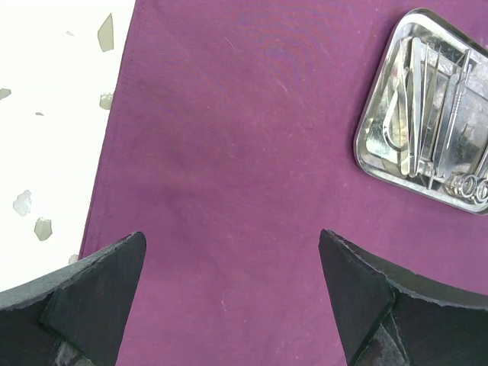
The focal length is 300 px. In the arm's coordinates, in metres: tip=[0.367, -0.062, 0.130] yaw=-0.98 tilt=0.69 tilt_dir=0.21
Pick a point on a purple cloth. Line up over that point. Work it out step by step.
Purple cloth: pixel (227, 163)
Going straight down, the gripper lands at: (198, 187)
Gap right in the picture ≈ 0.026 m
Gap up in the picture ≈ 0.020 m
Picture right, in the arm's axes = (cos(yaw), sin(yaw)) = (cos(-0.98), sin(-0.98)) = (0.557, -0.830)
Picture up, in the arm's axes = (-sin(yaw), cos(yaw)) = (0.830, 0.557)
Move = gap right · picture right + gap up · picture up = 0.026 · (0.557, -0.830) + 0.020 · (0.830, 0.557) = (0.031, -0.010) m
Target = tip + move = (0.367, -0.062) + (0.031, -0.010) = (0.398, -0.072) m
Length of the move = √(0.031² + (-0.010)²) = 0.033 m
Lined up before the move (within 0.02 m)? 0.033 ≥ 0.02, so no
